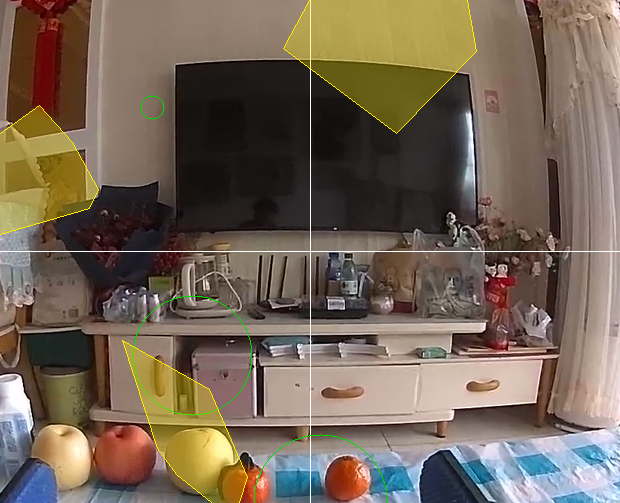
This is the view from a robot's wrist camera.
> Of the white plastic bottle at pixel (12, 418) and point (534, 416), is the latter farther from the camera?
Yes
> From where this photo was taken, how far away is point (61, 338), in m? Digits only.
1.51
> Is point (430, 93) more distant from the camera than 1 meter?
Yes
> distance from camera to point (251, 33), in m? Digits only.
1.78
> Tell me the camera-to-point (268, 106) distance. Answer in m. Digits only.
1.75
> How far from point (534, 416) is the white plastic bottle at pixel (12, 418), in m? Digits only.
1.86
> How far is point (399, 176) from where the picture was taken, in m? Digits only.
1.81
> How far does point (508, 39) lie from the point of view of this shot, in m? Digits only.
1.87
